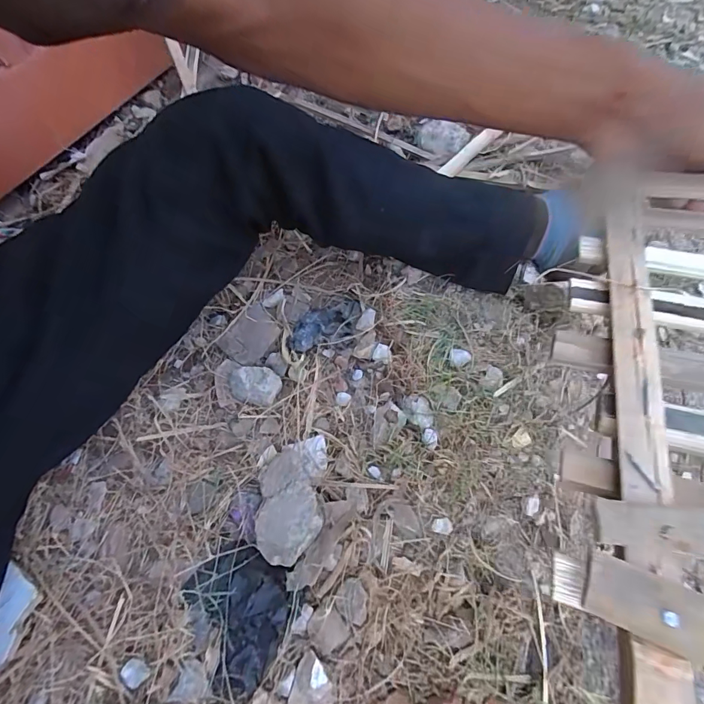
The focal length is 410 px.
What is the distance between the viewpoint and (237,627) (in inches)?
14.45

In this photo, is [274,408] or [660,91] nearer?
[660,91]

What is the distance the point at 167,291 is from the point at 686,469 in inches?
23.97

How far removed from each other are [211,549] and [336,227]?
35.4cm

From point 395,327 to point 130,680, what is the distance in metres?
0.41

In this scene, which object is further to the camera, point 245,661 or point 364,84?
point 245,661

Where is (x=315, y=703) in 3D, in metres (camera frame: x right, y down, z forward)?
(-0.028, 0.286, 0.352)

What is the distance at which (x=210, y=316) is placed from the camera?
52.3cm

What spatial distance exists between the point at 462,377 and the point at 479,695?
288mm

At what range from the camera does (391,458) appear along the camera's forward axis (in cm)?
43.5

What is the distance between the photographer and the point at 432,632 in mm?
374

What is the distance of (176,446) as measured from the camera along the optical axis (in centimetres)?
45.9

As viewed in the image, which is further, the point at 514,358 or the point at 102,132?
the point at 102,132

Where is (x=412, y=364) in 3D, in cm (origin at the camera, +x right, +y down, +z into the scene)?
(7.3, 1.3, 47.9)

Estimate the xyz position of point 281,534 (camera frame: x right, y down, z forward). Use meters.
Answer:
(-0.065, 0.168, 0.393)

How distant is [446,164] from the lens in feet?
1.93

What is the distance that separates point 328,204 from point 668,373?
35.5cm

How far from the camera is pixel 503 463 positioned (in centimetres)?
44.4

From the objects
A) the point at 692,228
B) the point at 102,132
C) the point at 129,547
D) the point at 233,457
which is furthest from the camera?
the point at 102,132

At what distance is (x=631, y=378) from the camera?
0.19 metres

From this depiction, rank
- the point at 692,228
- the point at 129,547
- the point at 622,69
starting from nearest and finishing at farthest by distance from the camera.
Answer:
1. the point at 622,69
2. the point at 692,228
3. the point at 129,547

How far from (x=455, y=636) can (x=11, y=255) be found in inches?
21.65

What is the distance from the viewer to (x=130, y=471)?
43.9cm
